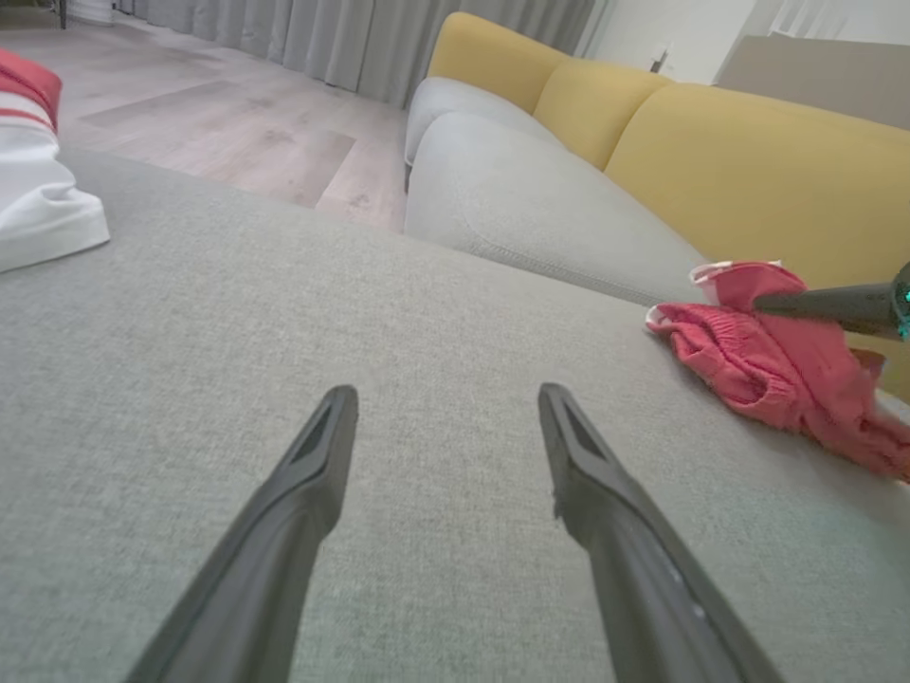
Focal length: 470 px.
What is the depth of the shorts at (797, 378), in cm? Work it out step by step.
Physical size ≈ 7.4 cm
Endpoints: (758, 420), (843, 331)
Apparent size = sqrt((843 - 758)^2 + (420 - 331)^2) = 123 px
Depth = focal length * physical size / apparent size = 470 * 7.4 / 123 = 28.3 cm
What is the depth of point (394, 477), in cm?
18.2
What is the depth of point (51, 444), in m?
0.149
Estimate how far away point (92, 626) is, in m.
0.118
